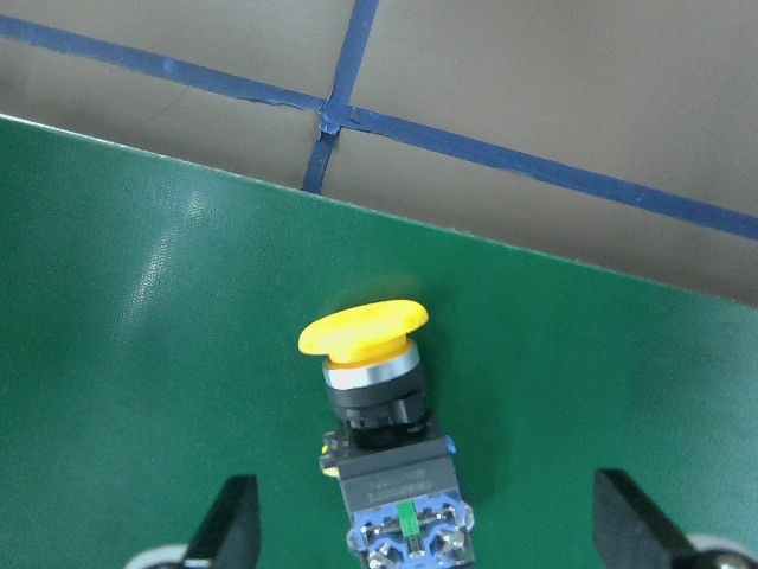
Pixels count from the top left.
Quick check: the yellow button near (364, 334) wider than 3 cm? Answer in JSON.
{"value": false}
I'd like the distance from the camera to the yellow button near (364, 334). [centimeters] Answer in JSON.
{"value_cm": 16.4}
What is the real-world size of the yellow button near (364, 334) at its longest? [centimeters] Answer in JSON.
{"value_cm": 4.1}
